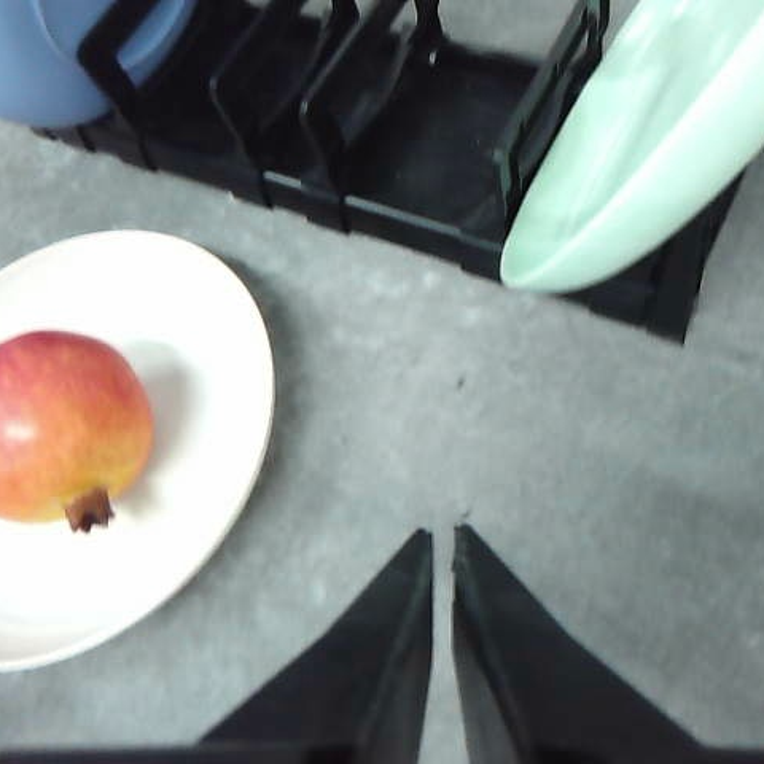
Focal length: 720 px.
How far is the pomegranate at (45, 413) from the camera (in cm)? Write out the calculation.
Physical span ≈ 7.5 cm
Edges: (28, 522), (58, 332)
Span in the image = √((58 - 28)² + (522 - 332)²) = 192 px
Depth = focal length × physical span / span in the image = 720 × 7.5 / 192 = 28.1 cm
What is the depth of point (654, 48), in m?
0.306
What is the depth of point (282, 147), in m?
0.367
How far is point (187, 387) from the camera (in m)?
0.341
